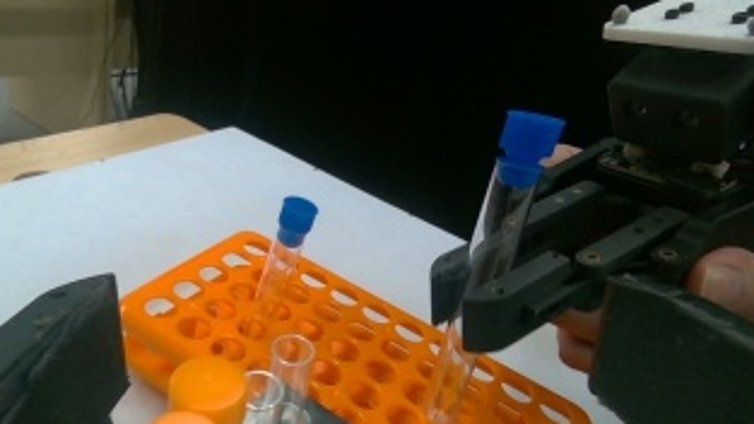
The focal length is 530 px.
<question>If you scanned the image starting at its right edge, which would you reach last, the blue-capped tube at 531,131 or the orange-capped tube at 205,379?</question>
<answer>the orange-capped tube</answer>
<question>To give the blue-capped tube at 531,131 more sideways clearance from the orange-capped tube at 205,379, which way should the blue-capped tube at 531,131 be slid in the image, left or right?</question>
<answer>right</answer>
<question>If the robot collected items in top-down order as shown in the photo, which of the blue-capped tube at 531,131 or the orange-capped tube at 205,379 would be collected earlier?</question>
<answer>the blue-capped tube</answer>
